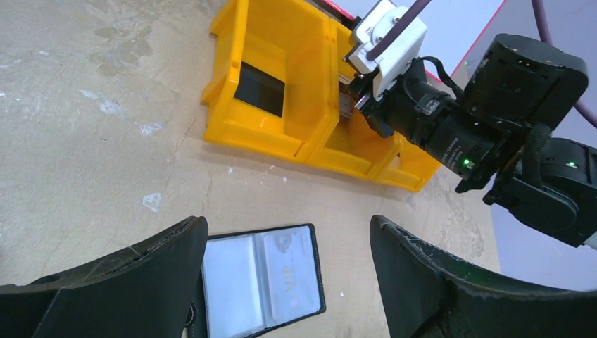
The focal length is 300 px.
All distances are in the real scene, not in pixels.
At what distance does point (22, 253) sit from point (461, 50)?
29.03 inches

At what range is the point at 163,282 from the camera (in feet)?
0.328

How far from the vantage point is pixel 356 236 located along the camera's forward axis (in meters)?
0.426

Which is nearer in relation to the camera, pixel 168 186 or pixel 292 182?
pixel 168 186

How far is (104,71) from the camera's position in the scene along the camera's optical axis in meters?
0.271

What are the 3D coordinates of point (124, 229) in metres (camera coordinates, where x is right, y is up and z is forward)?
(-0.150, -0.049, 0.252)

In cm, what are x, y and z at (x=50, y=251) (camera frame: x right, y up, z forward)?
(-18.6, -5.9, 22.0)

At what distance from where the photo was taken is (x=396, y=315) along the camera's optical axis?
0.356 ft

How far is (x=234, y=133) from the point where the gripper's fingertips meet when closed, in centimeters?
17.0

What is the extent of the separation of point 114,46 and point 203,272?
22.5 cm

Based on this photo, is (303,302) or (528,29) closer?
(303,302)

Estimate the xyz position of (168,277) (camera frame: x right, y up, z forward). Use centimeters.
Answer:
(-4.6, -3.6, 10.4)

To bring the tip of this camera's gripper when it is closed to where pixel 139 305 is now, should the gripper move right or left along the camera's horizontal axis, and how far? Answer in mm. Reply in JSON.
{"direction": "left", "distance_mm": 39}

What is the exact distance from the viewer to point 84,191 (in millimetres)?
241

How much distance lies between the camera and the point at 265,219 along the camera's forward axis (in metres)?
0.340

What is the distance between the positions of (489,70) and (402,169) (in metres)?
0.295

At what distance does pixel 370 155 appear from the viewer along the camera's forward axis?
421 mm

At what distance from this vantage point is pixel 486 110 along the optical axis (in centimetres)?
24.4

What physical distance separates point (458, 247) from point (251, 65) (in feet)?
1.705

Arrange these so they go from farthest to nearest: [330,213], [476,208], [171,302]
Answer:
[476,208] > [330,213] > [171,302]

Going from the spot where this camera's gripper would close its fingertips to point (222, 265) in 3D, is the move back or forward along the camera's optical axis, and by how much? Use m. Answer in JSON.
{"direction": "forward", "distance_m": 0.138}

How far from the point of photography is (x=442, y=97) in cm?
28.7

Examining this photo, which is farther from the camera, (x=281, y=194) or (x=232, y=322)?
(x=281, y=194)

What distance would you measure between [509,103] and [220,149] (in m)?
0.266

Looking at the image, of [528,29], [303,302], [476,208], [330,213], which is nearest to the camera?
[303,302]

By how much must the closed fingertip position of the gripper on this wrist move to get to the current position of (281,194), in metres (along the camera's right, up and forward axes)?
(-0.017, -0.002, 0.213)

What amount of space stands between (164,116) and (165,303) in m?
0.235
